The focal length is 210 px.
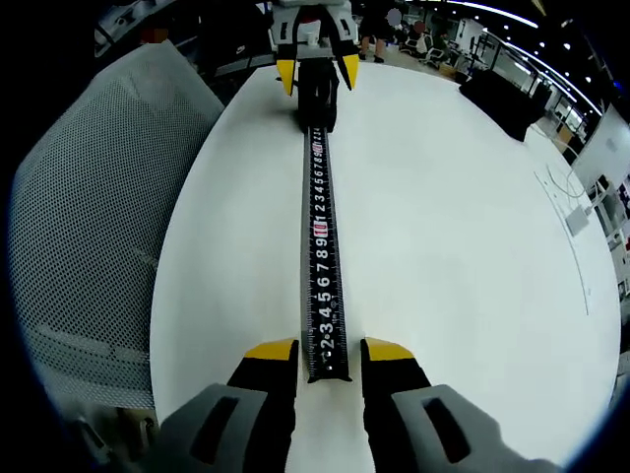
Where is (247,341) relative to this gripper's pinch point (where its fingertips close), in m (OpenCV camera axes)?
(-0.056, 0.007, 0.000)

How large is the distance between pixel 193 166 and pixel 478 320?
0.34m

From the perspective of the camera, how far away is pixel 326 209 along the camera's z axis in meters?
0.16

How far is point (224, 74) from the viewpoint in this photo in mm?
751

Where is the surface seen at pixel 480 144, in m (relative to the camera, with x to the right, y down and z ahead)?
(0.265, -0.163, 0.248)

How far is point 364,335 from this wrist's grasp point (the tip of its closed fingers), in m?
0.02

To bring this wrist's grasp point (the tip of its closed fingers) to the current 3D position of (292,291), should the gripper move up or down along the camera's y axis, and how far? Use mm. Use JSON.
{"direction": "up", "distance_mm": 27}

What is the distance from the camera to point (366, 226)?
6.62 inches

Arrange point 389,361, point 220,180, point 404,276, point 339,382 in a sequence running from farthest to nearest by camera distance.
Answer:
point 220,180
point 404,276
point 339,382
point 389,361

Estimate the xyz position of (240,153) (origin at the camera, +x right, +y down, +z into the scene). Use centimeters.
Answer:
(-9.5, -10.2, 21.4)

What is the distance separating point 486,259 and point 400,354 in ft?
0.47

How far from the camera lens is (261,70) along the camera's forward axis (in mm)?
392

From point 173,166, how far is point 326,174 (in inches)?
8.07

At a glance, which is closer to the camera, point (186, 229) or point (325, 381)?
point (325, 381)

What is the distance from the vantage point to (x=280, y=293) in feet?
0.47

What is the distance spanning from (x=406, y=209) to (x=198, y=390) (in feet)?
0.75

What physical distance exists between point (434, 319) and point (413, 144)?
20.6 centimetres

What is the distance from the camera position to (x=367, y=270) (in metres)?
0.15

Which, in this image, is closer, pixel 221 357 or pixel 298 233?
pixel 221 357

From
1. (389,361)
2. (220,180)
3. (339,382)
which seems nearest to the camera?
(389,361)

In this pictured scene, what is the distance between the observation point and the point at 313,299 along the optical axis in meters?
0.13

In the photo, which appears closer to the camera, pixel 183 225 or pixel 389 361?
pixel 389 361

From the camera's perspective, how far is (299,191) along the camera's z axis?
18.5cm

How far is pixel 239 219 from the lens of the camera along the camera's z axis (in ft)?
0.56

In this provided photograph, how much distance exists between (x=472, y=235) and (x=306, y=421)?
0.21m

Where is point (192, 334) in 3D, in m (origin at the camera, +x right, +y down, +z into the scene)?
(-0.099, 0.070, 0.124)

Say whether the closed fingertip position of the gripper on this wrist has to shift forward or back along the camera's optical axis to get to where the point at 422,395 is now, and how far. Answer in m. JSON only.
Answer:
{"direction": "back", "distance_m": 0.075}
